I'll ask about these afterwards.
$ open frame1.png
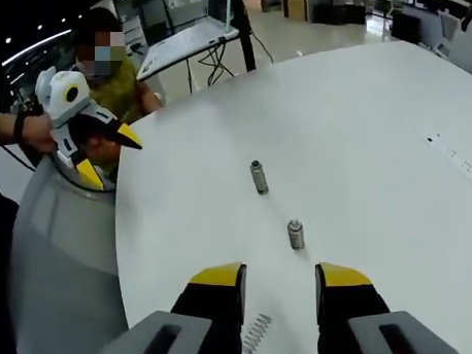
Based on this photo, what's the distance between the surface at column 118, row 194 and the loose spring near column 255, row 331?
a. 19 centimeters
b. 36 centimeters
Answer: b
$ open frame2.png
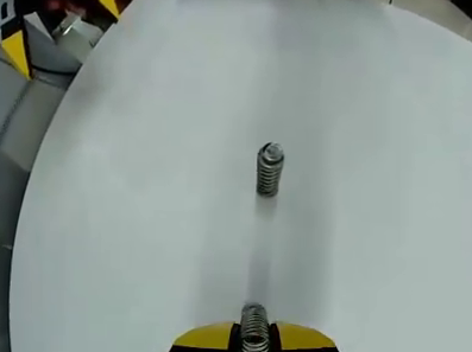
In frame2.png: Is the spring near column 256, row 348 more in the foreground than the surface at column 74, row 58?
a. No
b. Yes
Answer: b
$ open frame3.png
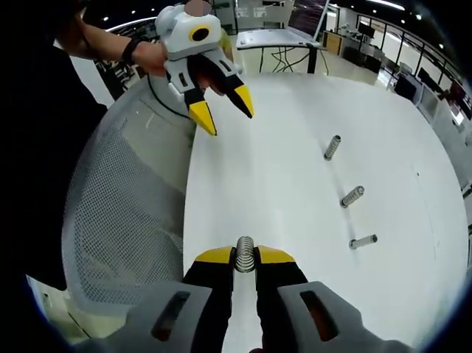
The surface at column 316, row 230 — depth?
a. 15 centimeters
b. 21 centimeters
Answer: b
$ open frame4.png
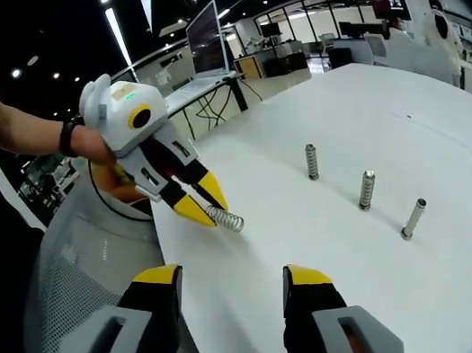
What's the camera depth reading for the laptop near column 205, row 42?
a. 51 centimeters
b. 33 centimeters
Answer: a
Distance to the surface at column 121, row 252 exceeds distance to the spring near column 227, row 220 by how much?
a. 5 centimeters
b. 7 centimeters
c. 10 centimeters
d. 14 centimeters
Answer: c
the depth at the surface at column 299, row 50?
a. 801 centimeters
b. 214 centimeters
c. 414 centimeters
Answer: c
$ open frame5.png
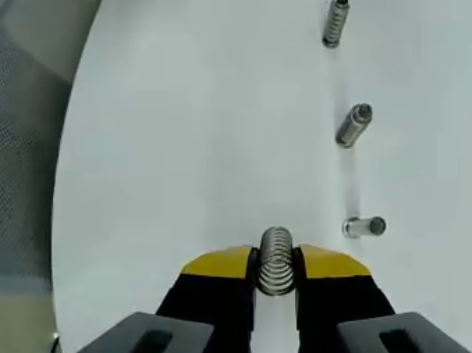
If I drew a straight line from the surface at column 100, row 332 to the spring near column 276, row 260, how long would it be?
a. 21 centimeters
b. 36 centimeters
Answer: a
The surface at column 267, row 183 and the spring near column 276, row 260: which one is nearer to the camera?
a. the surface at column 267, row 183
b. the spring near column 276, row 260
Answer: b
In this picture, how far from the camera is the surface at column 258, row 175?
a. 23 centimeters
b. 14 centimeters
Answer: a
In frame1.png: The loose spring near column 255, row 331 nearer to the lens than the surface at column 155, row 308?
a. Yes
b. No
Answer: a
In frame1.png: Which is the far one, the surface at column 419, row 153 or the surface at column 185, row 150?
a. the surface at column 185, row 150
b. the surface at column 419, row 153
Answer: a
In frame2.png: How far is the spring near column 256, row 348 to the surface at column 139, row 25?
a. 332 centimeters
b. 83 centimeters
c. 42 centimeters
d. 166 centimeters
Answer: c
